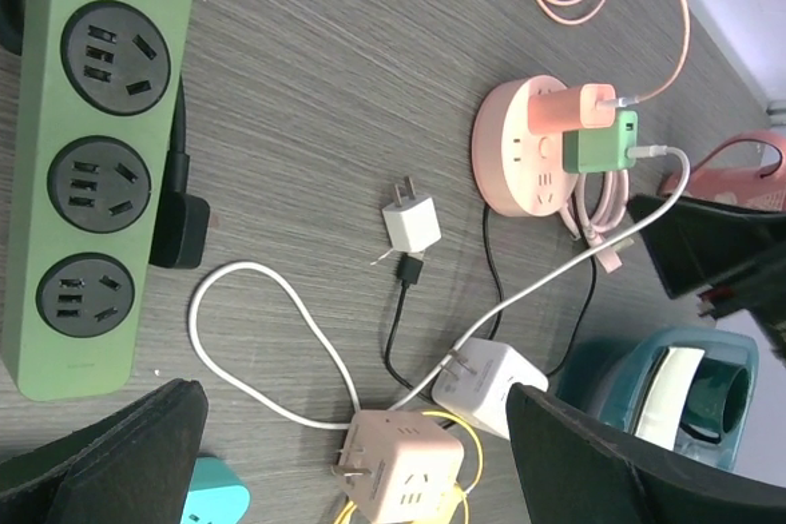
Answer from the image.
Suppose the gripper grabbed at its current spot and missed the pink adapter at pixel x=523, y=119; from the camera's view, was the miss to the left or right of the pink adapter?
Answer:
Left
Consider two claims. First: the pink adapter is farther from the lens than the green power strip. Second: the green power strip is farther from the lens than the pink adapter. Which one is wrong, the first claim or the second claim?
Answer:
The second claim
If the gripper and the pink adapter were listed in the camera's left-to-right order, would the pink adapter come first?
Answer:
No
If the green power strip were pushed to the right in the image, would it end up nearer the photo's centre?
Answer:
Yes
Would a camera move just long enough to touch the green power strip be too short to touch the pink adapter?
Answer:
Yes
Which side of the image, right or left, is farther from the green power strip?
Answer:
Right
